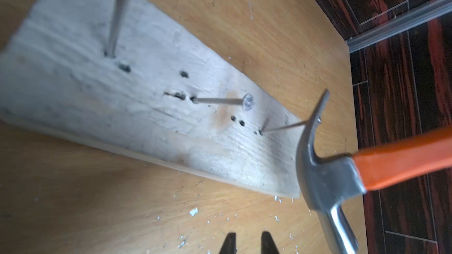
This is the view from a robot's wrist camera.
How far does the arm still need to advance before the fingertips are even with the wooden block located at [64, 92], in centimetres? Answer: 2 centimetres.
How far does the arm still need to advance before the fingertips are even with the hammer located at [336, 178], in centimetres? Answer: 3 centimetres.
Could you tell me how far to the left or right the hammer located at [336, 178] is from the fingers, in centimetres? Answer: 6 centimetres to the right.
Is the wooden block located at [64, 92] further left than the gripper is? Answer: Yes.
